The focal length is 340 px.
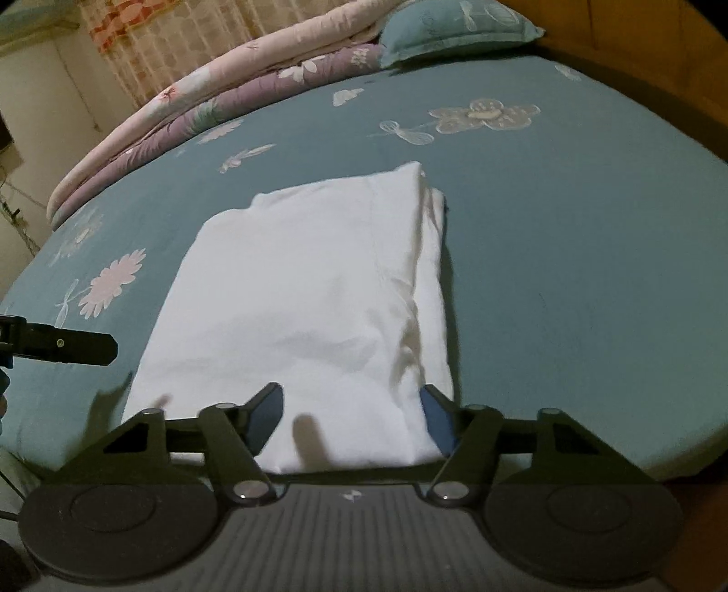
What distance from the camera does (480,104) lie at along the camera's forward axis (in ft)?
1.26

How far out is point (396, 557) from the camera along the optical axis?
3.9 centimetres

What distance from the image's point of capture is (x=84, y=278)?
0.41 metres

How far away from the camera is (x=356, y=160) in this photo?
347 millimetres

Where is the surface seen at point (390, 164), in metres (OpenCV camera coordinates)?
(0.037, -0.148, 0.318)

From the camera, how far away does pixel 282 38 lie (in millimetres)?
688

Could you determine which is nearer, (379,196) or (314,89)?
(379,196)

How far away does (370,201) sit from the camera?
258mm

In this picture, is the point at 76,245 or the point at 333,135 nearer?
the point at 333,135

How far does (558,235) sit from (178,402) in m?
0.27

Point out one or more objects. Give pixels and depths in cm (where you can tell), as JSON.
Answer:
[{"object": "folded floral quilt", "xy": [204, 105], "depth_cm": 80.8}, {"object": "teal pillow", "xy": [455, 27]}]

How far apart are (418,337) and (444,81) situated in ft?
1.91

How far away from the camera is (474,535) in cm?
4.2

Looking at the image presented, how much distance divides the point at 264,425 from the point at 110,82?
128.30 inches

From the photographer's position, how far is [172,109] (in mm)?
808

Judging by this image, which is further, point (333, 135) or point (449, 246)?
point (333, 135)

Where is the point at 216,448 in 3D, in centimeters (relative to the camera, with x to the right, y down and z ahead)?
(-3.0, 3.0, 6.6)

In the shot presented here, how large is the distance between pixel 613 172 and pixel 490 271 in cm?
17.6
